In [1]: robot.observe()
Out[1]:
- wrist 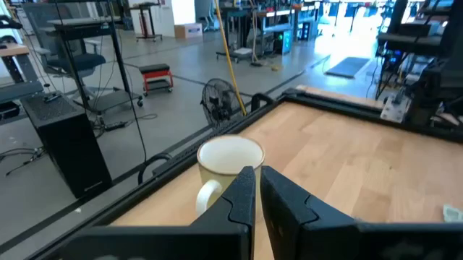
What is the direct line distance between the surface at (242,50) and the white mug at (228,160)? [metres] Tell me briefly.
5.553 m or so.
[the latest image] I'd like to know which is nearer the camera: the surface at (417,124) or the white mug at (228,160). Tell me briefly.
Should be the white mug at (228,160).
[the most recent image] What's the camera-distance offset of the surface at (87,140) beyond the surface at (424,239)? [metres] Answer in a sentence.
It's 1.541 m farther away.
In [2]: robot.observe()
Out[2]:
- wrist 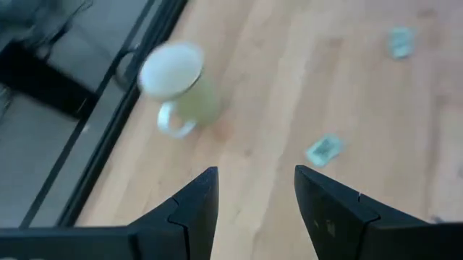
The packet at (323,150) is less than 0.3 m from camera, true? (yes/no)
No
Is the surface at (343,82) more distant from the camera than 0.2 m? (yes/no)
Yes
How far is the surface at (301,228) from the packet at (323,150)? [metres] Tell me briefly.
Looks like 0.119 m.
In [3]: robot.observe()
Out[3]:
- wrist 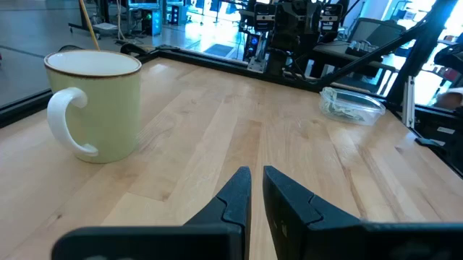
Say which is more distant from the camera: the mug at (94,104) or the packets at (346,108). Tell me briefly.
The packets, by depth.
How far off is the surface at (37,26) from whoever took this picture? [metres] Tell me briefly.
About 4.243 m from the camera.
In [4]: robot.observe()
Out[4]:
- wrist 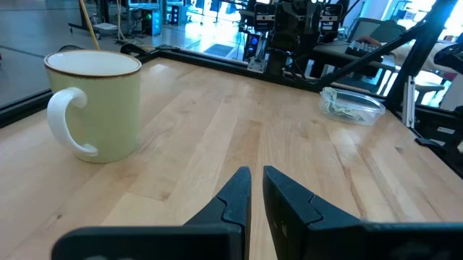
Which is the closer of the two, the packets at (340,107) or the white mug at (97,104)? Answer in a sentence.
The white mug is nearer.
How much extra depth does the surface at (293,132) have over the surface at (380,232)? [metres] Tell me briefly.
By about 0.446 m.
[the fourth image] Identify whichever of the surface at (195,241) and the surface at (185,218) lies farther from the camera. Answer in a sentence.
The surface at (185,218) is further away.
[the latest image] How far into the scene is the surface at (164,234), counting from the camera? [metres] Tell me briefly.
0.035 m or so.
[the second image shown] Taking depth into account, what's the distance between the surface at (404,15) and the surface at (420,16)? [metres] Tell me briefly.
Approximately 0.024 m.
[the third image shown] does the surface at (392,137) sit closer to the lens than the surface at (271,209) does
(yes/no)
No
